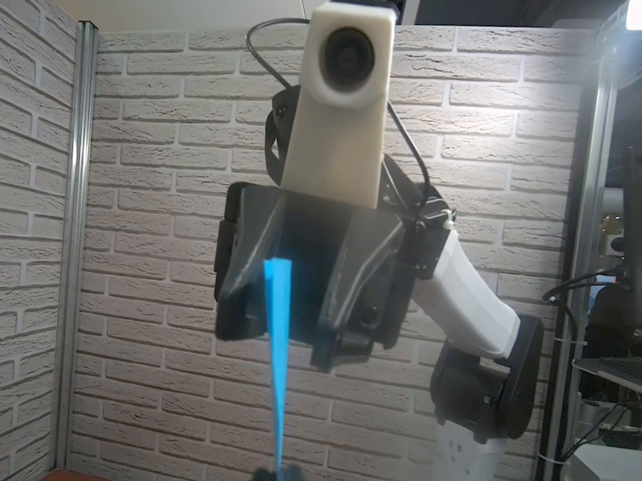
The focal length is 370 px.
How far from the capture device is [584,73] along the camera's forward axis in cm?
74.2

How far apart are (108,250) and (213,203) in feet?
0.900

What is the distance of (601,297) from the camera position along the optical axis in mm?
700

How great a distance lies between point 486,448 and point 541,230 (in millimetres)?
450

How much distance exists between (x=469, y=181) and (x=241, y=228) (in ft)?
2.210

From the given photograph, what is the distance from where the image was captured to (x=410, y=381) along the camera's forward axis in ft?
2.405

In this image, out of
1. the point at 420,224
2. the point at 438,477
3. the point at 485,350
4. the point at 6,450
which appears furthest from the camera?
the point at 6,450

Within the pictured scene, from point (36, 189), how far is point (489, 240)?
2.990 feet

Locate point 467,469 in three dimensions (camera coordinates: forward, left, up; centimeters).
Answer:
(42.2, -16.3, -24.5)

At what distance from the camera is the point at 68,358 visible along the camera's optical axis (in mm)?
781

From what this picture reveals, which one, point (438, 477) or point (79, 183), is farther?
point (79, 183)

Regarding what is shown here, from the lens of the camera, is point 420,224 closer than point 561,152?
Yes

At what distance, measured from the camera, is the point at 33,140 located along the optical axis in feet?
2.309

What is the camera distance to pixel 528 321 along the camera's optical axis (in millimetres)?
437

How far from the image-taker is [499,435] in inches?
16.34

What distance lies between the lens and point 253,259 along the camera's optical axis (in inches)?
5.55

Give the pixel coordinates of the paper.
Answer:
[279,358]

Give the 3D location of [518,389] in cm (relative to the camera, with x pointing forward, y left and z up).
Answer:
(41.6, -21.1, -15.4)
